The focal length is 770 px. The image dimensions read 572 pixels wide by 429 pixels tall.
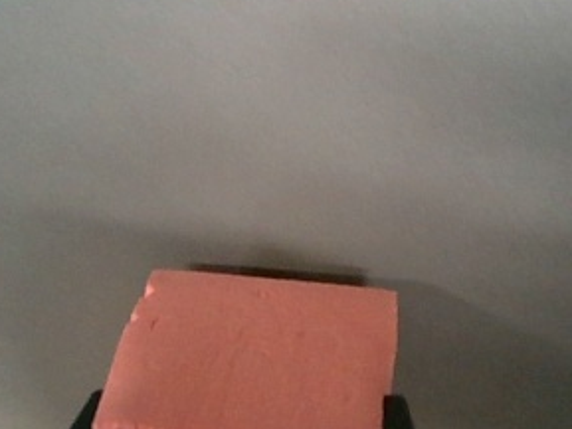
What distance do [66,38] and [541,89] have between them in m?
0.115

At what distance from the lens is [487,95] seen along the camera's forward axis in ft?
0.597

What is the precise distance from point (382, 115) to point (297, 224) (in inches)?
1.40

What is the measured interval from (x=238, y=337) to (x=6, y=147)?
82mm

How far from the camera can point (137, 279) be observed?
20.6 cm

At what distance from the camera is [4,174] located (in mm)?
197

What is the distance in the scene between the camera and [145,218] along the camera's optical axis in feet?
0.654

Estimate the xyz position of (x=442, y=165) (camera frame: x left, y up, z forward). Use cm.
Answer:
(-3.9, 1.2, 18.9)

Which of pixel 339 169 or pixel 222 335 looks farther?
pixel 339 169

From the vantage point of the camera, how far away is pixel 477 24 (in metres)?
0.176

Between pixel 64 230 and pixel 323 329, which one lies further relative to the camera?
pixel 64 230

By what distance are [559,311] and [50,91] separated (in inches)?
5.58

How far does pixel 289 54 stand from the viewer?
181 mm

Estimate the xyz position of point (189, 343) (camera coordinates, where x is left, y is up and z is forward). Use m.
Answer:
(0.019, -0.026, 0.156)

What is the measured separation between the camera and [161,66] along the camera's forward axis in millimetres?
184

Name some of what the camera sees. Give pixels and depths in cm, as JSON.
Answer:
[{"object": "held orange cube", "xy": [250, 380], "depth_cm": 14.7}]

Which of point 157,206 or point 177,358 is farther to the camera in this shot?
point 157,206

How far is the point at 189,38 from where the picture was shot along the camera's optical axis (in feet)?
0.595
